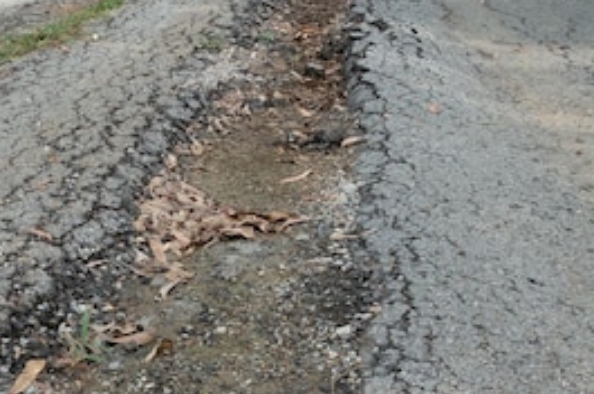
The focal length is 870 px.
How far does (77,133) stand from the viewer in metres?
4.51

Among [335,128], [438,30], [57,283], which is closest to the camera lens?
[57,283]

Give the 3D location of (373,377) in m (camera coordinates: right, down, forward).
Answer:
(0.21, 0.52, 2.55)

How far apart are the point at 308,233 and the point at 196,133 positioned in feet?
4.84

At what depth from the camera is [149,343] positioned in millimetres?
2815

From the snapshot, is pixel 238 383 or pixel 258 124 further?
pixel 258 124

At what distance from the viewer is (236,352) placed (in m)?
2.77

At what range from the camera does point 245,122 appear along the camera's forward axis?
16.9ft

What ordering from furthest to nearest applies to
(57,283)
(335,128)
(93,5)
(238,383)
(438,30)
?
(93,5) > (438,30) > (335,128) > (57,283) > (238,383)

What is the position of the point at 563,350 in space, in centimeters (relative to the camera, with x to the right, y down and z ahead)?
(78, 46, 272)

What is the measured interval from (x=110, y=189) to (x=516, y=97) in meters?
2.74

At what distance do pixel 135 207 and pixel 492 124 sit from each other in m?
2.13

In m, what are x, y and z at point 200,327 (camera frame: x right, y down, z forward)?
(-0.33, 0.45, 2.93)

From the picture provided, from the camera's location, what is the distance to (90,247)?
335 cm

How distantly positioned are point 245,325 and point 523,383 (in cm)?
89

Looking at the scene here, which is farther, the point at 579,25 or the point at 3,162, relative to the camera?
the point at 579,25

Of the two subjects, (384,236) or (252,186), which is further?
(252,186)

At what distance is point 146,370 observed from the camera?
8.76 ft

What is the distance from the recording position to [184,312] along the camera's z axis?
304 cm

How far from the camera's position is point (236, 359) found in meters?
2.73

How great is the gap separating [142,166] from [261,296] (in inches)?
52.8

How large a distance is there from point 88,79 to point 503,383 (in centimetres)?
381

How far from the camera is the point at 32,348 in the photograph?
2687 millimetres
